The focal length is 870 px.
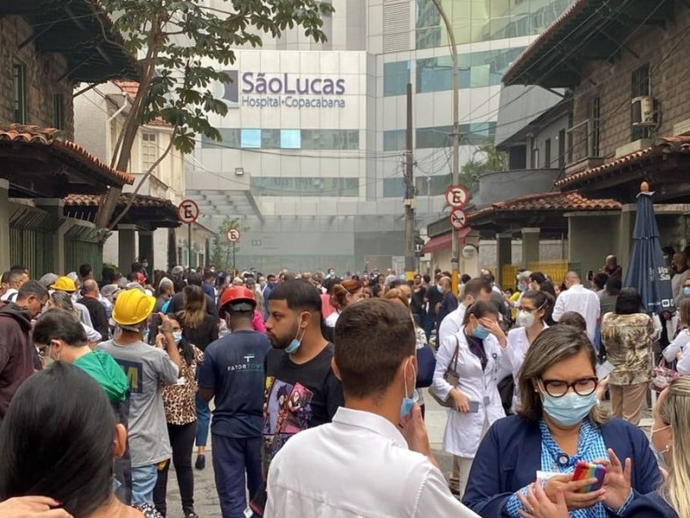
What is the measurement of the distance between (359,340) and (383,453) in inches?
15.5

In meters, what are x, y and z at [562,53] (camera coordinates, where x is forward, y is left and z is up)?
(21.76, -5.44, 5.12)

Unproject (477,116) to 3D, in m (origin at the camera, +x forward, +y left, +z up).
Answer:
(61.59, -9.40, 10.06)

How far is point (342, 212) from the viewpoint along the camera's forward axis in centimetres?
6281

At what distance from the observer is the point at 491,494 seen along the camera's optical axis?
331 centimetres

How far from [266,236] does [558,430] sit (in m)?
60.5

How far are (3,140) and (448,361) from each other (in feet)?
21.6

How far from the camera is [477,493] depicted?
11.0ft

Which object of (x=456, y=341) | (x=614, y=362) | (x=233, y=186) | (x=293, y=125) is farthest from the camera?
(x=293, y=125)

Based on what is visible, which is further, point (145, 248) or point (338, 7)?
point (338, 7)

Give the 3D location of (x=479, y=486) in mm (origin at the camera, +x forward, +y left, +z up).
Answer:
(3355, -519, -878)

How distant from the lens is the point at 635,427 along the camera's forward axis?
3427mm

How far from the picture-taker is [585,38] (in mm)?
20336

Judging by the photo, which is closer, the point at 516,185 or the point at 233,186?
the point at 516,185

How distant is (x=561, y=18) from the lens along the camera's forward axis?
19171 millimetres

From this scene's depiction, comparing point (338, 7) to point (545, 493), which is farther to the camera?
point (338, 7)

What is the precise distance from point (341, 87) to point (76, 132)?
39257 millimetres

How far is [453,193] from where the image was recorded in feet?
64.9

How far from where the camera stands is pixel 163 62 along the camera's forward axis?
16.1 metres

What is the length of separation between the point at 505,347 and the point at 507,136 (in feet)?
86.8

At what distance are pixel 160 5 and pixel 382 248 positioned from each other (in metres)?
48.0

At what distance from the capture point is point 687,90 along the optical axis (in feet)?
55.6

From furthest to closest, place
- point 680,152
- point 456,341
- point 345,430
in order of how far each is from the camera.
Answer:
1. point 680,152
2. point 456,341
3. point 345,430
